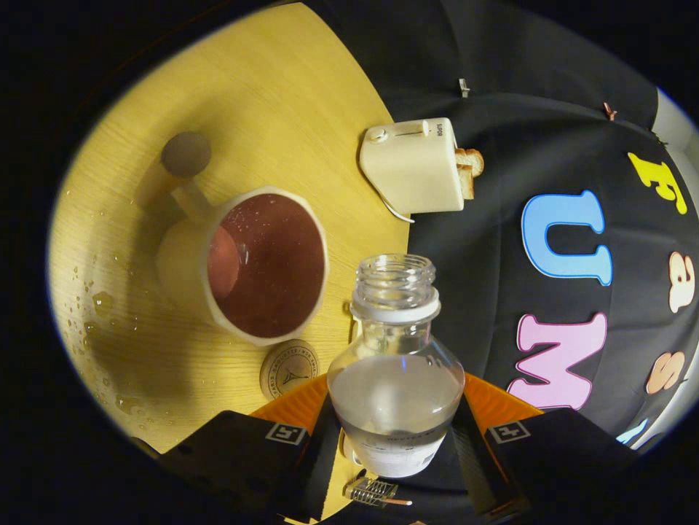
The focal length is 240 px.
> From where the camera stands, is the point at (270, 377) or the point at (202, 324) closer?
Looks like the point at (202, 324).
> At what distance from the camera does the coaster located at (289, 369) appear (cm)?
Estimated at 22.8 cm.
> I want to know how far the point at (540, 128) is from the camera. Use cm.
That's 52.7 cm.
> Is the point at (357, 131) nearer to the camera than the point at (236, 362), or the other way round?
Should be the point at (236, 362).
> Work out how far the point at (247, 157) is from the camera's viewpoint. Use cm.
Maybe 20.8 cm.
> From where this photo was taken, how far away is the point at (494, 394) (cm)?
The camera is 8.5 cm from the point at (494, 394).
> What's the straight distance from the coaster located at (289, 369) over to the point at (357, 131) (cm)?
Best guess: 47.1 cm.
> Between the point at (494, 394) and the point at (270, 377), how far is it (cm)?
About 20.0 cm apart.
